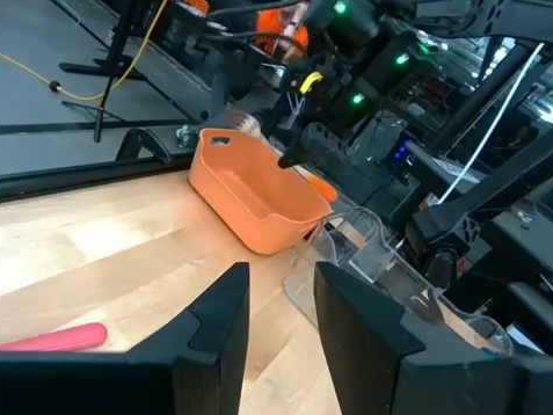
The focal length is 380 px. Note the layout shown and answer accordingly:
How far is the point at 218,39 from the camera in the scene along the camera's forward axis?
1.962 m

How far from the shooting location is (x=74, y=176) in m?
0.408

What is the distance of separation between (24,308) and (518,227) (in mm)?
1003

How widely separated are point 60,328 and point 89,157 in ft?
6.123

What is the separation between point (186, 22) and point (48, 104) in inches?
36.70

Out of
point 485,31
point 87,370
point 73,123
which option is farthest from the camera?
point 73,123

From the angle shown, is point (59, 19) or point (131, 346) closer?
point (131, 346)

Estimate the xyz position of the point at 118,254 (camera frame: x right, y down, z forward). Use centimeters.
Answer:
(-16.5, 4.9, 37.9)

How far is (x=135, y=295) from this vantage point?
352mm

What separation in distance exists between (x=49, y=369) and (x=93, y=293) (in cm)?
33.5

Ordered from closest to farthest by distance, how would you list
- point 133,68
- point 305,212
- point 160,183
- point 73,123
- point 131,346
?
point 131,346 → point 160,183 → point 305,212 → point 73,123 → point 133,68

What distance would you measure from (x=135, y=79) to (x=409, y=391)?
3.328 metres

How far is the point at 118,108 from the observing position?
2456mm

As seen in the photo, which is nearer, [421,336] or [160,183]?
[421,336]

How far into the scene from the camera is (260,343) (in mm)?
396

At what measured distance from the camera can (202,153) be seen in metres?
0.562

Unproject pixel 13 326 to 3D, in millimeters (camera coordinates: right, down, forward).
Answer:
(-201, 91, 267)

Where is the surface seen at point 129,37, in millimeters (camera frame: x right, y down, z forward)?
(-1223, -1411, 3016)

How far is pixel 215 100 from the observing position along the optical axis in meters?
2.735

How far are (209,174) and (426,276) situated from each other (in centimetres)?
33.3

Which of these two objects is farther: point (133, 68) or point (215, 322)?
point (133, 68)

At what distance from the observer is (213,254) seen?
0.465m

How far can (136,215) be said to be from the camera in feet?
1.448
